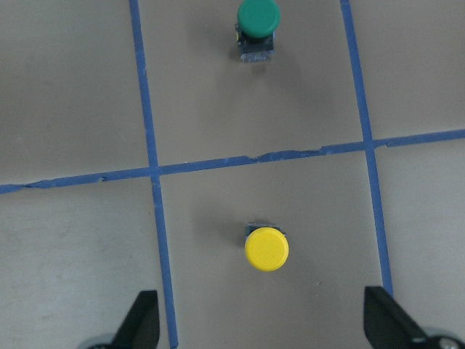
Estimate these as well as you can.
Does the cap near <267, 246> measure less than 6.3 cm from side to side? yes
